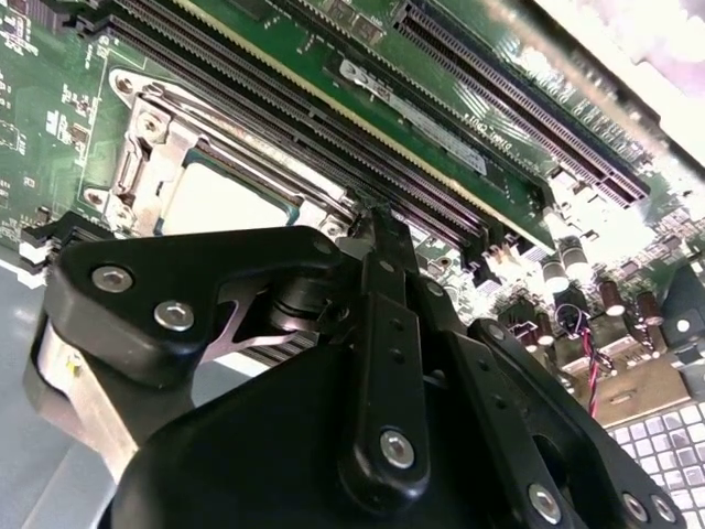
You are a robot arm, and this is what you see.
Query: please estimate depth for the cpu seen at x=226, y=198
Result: 0.154 meters
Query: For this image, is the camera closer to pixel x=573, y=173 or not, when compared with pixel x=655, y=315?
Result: yes
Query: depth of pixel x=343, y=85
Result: 0.103 meters
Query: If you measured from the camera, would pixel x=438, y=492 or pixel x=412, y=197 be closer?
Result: pixel x=438, y=492
